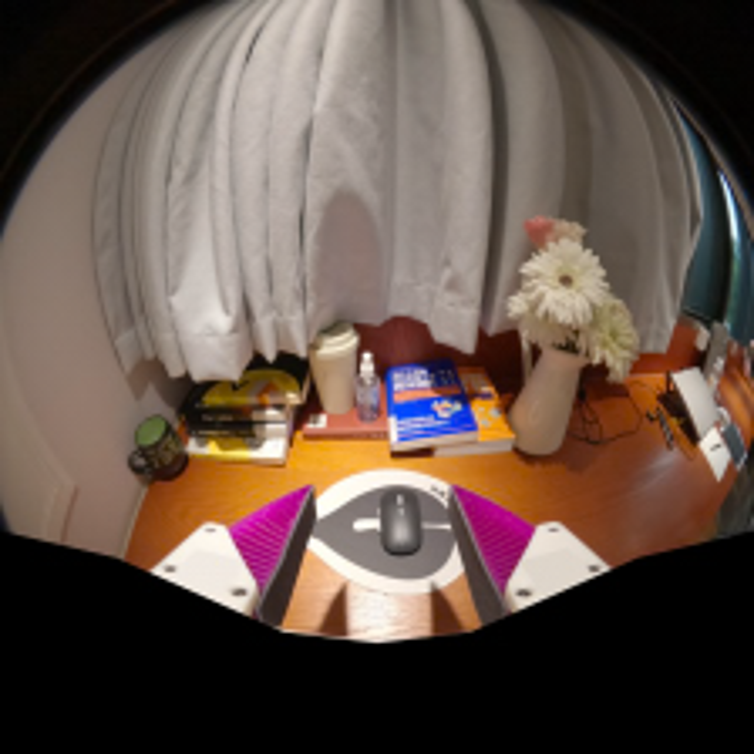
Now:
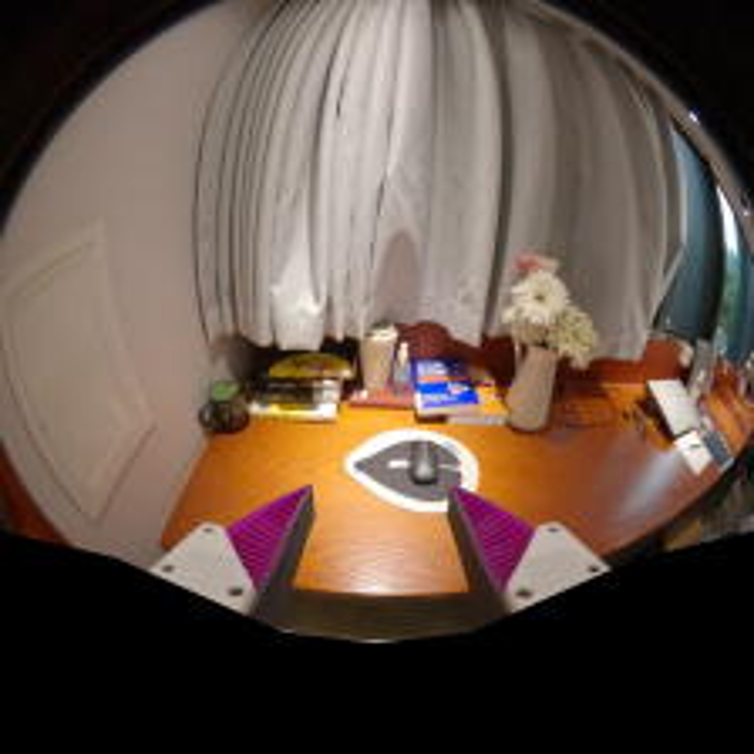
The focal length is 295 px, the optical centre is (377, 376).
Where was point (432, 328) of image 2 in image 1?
[409, 325]
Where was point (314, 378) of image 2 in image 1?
[255, 407]
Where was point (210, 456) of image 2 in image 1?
[149, 510]
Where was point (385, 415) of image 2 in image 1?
[351, 450]
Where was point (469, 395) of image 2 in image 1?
[462, 416]
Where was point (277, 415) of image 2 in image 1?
[217, 456]
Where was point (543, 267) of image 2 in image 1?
[566, 234]
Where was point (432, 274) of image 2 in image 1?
[403, 251]
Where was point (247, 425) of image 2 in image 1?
[185, 470]
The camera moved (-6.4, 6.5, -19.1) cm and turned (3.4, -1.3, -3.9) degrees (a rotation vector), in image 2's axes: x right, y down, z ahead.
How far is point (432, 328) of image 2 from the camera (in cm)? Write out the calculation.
Match in image 1: (409, 325)
Lens distortion: small
Without the rotation = (409, 325) rotated by (-3.4, 1.3, 3.9) degrees = (418, 345)
Disparity in y = 345 - 328 = 17 px
Pixels from centre = 345 - 376 = -31 px
Depth = (focal length * move down - pixels from centre * move ahead) / disparity = (295 * 6.5 - (-31) * (-19.1)) / 17 = (1917.5 - 592.1) / 17 = 1325.4 / 17 = 78.0 cm
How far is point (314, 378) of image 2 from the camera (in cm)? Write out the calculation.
Match in image 1: (255, 407)
Lens distortion: too large to triangulate
Depth: about 68.4 cm
